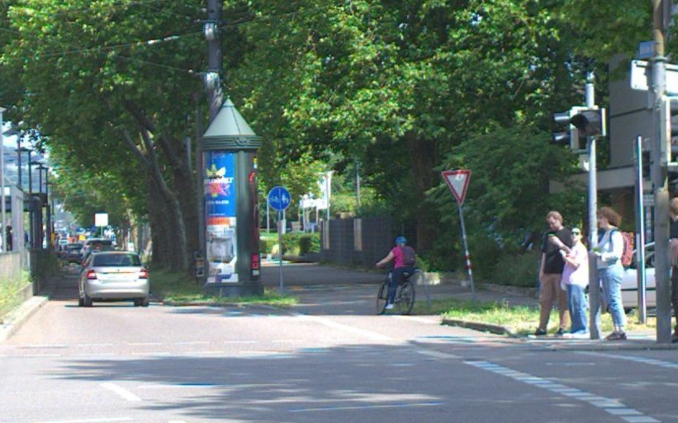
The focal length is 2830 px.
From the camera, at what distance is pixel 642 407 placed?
23.7 m

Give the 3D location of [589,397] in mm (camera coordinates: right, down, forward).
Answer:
(2231, 1647, 25270)

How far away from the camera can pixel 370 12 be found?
7805cm

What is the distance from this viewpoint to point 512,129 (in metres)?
78.4

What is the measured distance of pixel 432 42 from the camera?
79.9 m

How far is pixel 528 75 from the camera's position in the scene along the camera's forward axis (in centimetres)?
7684

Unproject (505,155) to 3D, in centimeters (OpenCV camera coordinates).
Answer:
(410, -136, 6991)

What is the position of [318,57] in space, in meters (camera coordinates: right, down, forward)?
(-0.57, -4.24, 78.26)

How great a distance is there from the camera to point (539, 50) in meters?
76.7

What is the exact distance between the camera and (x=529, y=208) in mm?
68651

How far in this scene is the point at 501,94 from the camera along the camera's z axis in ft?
260

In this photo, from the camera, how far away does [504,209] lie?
69412 millimetres
